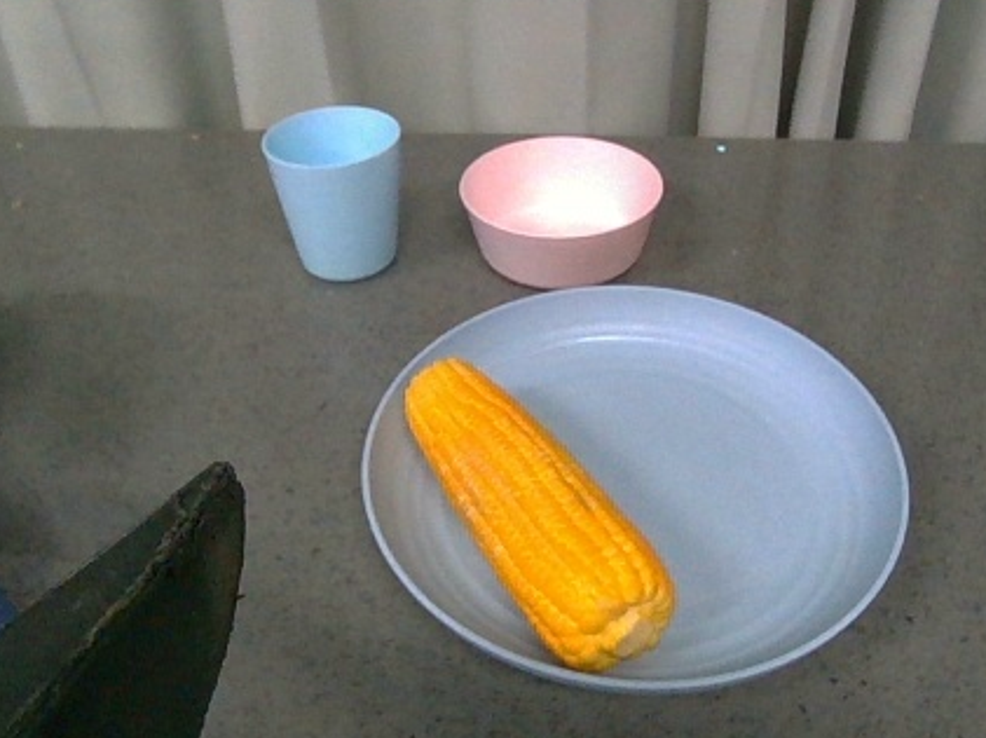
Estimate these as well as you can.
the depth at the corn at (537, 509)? 34.1 centimetres.
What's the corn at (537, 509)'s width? 4.9 centimetres.
